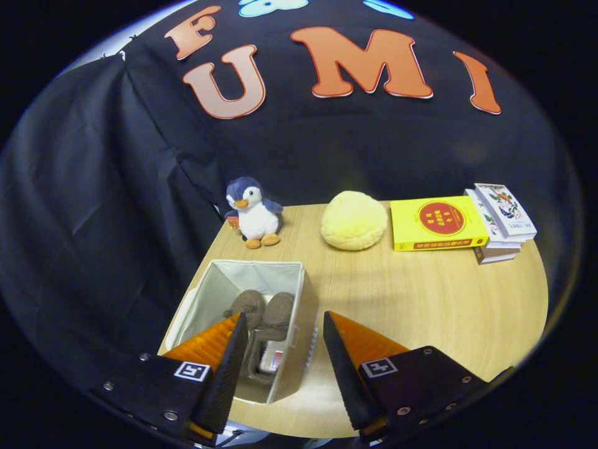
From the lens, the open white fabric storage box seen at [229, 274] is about 38.1 cm away.
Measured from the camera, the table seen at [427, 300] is 35.6 cm away.
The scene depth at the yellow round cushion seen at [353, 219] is 45.4 cm.
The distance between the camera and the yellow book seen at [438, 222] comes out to 44.6 cm.
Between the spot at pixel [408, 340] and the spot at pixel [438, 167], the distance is 57.1 cm.
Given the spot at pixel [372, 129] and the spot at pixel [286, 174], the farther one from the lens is the spot at pixel [286, 174].
